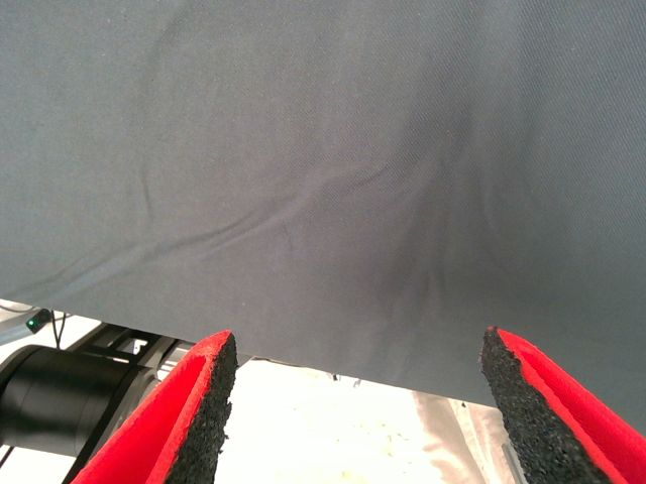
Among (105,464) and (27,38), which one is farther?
(27,38)

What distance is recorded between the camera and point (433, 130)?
183 mm

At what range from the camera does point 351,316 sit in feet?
0.76

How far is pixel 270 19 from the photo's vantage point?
0.17 m

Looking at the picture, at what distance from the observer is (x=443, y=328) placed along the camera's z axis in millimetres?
230

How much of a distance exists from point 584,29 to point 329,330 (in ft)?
0.63

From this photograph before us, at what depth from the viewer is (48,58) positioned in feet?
0.58

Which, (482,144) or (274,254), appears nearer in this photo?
(482,144)

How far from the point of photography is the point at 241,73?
0.576 ft

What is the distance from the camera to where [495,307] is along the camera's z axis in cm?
22.1

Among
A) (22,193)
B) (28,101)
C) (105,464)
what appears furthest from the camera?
(22,193)

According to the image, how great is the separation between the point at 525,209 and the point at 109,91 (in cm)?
21.1

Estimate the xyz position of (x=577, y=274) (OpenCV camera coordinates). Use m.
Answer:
(0.137, 0.014, 0.210)

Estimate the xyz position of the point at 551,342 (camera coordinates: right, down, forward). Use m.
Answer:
(0.134, 0.055, 0.228)

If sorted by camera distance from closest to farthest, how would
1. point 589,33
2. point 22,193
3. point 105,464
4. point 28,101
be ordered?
point 105,464 → point 589,33 → point 28,101 → point 22,193

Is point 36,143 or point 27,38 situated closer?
point 27,38

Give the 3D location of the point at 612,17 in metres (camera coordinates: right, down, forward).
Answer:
(0.119, -0.097, 0.161)

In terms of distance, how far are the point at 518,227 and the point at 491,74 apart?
0.08 metres

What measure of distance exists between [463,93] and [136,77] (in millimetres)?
150

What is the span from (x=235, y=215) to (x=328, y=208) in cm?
4.9

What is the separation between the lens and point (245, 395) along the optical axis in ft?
4.92

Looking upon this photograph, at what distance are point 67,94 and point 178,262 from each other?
0.10 meters

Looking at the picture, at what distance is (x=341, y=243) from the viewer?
0.21 metres
